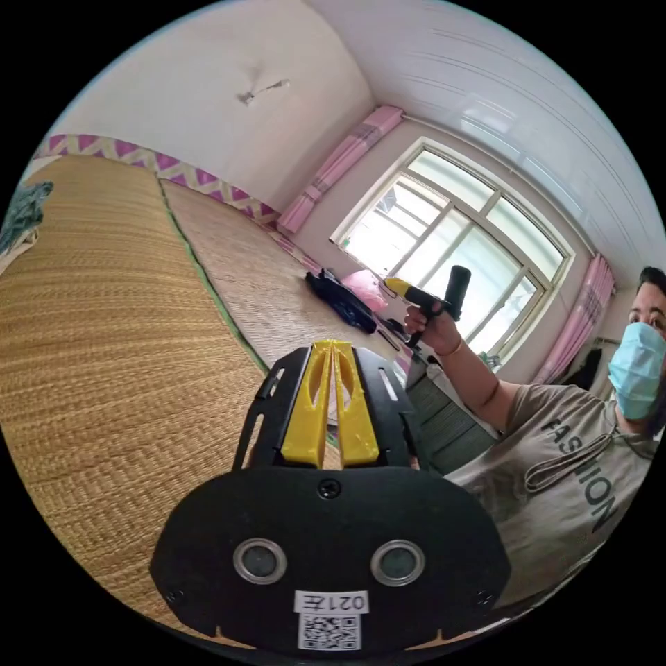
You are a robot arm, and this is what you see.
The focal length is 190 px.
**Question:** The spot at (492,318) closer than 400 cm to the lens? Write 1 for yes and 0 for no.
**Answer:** 1

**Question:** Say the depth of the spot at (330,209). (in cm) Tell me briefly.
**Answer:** The camera sees the spot at (330,209) at a depth of 233.5 cm.

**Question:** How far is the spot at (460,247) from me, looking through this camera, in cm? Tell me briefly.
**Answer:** The z-distance from the camera to the spot at (460,247) is 200.4 cm.

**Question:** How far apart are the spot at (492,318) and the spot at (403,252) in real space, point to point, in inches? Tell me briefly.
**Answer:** The distance separating the spot at (492,318) and the spot at (403,252) is roughly 56.1 in.

